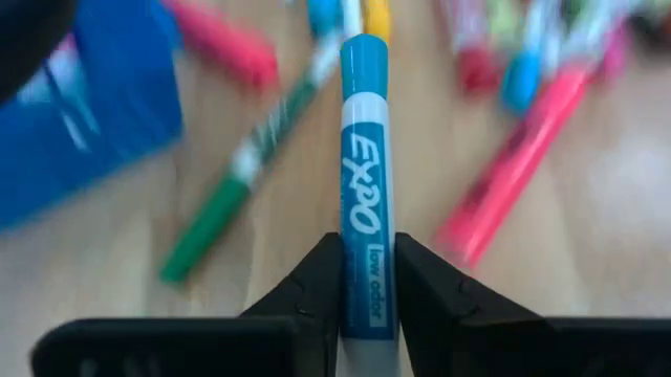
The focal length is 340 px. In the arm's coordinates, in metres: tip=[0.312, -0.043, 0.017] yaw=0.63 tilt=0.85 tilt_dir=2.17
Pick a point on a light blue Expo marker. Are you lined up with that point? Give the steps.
Light blue Expo marker: pixel (365, 189)
Spot straight below the gripper: (369, 251)
Gap right in the image: about -0.003 m
Gap up in the image: about 0.012 m
Image right, in the arm's axes = (cos(yaw), sin(yaw)) = (cos(0.63), sin(0.63)) = (0.808, 0.589)
Image up, in the arm's axes = (-sin(yaw), cos(yaw)) = (-0.589, 0.808)
Move = gap right * image right + gap up * image up = -0.003 * (0.808, 0.589) + 0.012 * (-0.589, 0.808) = (-0.009, 0.008) m
Target = tip + move = (0.312, -0.043) + (-0.009, 0.008) = (0.303, -0.035) m
Distance to move = sqrt((-0.009)^2 + 0.008^2) = 0.012 m
Lined up (within 0.02 m)? 0.012 < 0.02, so yes
